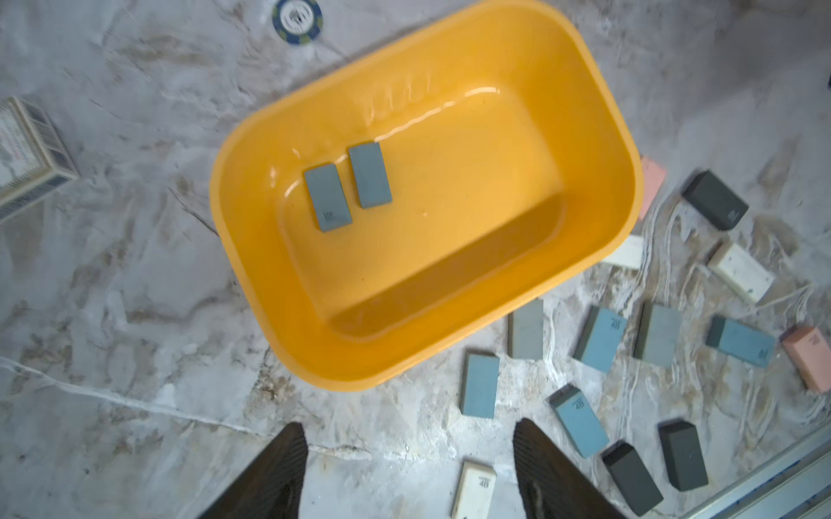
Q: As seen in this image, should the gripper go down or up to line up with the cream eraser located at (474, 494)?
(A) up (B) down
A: (B) down
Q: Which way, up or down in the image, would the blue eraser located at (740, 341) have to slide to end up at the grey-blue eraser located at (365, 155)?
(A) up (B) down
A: (A) up
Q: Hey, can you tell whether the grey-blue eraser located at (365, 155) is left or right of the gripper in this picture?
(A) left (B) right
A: (A) left
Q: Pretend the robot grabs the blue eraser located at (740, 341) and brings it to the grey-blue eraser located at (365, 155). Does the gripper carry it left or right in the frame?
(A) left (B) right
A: (A) left
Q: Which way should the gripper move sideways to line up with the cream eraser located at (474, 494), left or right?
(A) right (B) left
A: (A) right
